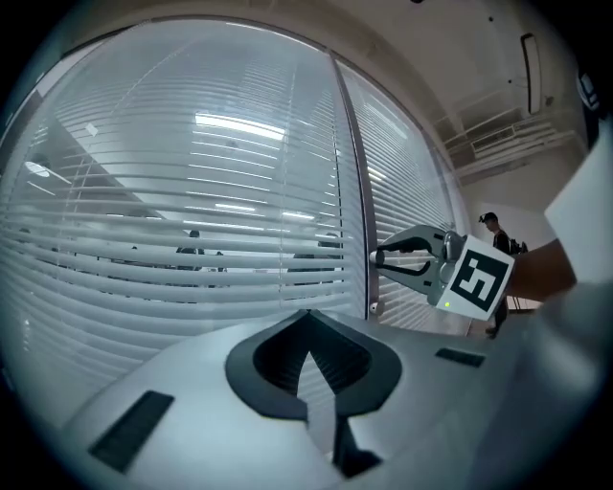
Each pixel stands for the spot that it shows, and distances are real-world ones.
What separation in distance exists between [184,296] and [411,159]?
82.6 cm

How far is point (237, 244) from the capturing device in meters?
0.178

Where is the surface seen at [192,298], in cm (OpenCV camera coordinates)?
(-13.7, 6.6, 14.1)

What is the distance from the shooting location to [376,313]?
241mm

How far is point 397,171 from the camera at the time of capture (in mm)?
403

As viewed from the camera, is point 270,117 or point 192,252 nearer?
point 192,252

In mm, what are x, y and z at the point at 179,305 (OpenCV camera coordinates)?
(-154, 75, 133)

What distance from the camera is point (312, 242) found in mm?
232

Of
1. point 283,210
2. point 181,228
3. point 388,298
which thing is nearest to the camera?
point 181,228

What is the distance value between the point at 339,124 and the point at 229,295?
0.431 metres

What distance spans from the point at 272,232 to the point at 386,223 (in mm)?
269

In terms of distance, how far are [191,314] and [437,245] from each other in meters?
0.335

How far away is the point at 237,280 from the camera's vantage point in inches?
6.77

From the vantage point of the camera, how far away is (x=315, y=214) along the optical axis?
24.1 cm

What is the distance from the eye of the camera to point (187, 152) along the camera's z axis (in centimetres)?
15.3

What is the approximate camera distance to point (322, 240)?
9.45 inches

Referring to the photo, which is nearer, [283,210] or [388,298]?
[283,210]

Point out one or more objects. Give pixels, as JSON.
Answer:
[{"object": "person", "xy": [497, 234]}]
